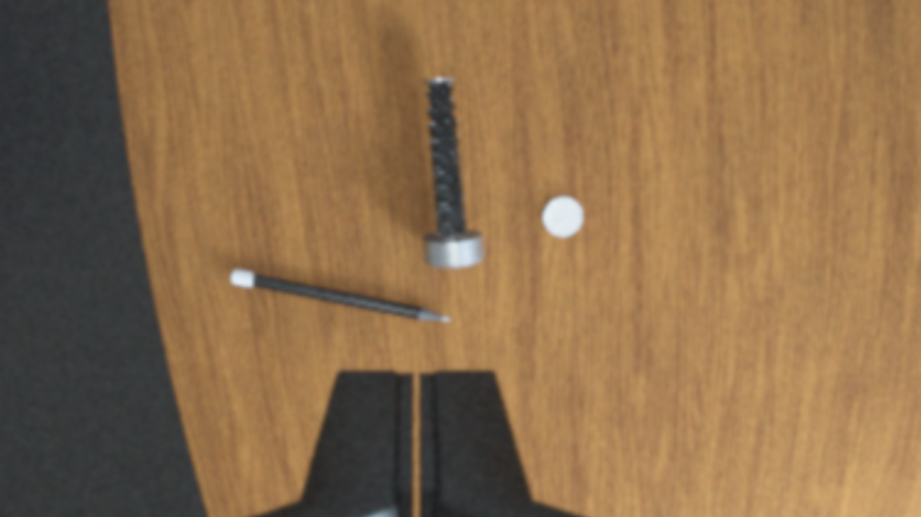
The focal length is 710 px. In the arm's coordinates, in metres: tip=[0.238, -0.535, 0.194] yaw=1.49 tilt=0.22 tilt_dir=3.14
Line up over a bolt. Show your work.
Bolt: pixel (447, 187)
Where the gripper would land: (425, 168)
Gap right in the image ≈ 0.011 m
Gap up in the image ≈ -0.006 m
Image right, in the arm's axes = (cos(yaw), sin(yaw)) = (cos(1.49), sin(1.49)) = (0.081, 0.997)
Image up, in the arm's axes = (-sin(yaw), cos(yaw)) = (-0.997, 0.081)
Move = gap right × image right + gap up × image up = 0.011 × (0.081, 0.997) + (-0.006) × (-0.997, 0.081) = (0.007, 0.010) m
Target = tip + move = (0.238, -0.535) + (0.007, 0.010) = (0.245, -0.525) m
Length of the move = √(0.007² + 0.010²) = 0.012 m
Lined up before the move (within 0.02 m)? 0.012 < 0.02, so yes
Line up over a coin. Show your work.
Coin: pixel (562, 216)
Where the gripper would land: (425, 168)
Gap right in the image ≈ 0.072 m
Gap up in the image ≈ -0.024 m
Image right, in the arm's axes = (cos(yaw), sin(yaw)) = (cos(1.49), sin(1.49)) = (0.081, 0.997)
Image up, in the arm's axes = (-sin(yaw), cos(yaw)) = (-0.997, 0.081)
Move = gap right × image right + gap up × image up = 0.072 × (0.081, 0.997) + (-0.024) × (-0.997, 0.081) = (0.030, 0.070) m
Target = tip + move = (0.238, -0.535) + (0.030, 0.070) = (0.268, -0.465) m
Length of the move = √(0.030² + 0.070²) = 0.076 m
Lined up before the move (within 0.02 m)? 0.076 ≥ 0.02, so no
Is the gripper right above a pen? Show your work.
Pen: pixel (334, 295)
Where the gripper would land: (425, 168)
Gap right in the image ≈ -0.048 m
Gap up in the image ≈ -0.066 m
Image right, in the arm's axes = (cos(yaw), sin(yaw)) = (cos(1.49), sin(1.49)) = (0.081, 0.997)
Image up, in the arm's axes = (-sin(yaw), cos(yaw)) = (-0.997, 0.081)
Move = gap right × image right + gap up × image up = -0.048 × (0.081, 0.997) + (-0.066) × (-0.997, 0.081) = (0.062, -0.053) m
Target = tip + move = (0.238, -0.535) + (0.062, -0.053) = (0.300, -0.588) m
Length of the move = √(0.062² + (-0.053)²) = 0.082 m
Lined up (within 0.02 m)? 0.082 ≥ 0.02, so no
